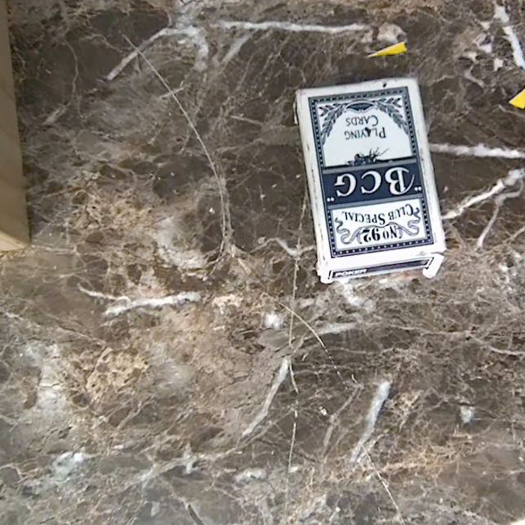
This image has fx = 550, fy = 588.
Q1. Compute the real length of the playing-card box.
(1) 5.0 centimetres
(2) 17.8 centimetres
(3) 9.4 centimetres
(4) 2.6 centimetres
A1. 3

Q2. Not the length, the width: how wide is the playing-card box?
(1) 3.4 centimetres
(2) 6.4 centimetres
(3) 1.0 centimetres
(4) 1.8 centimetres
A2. 2

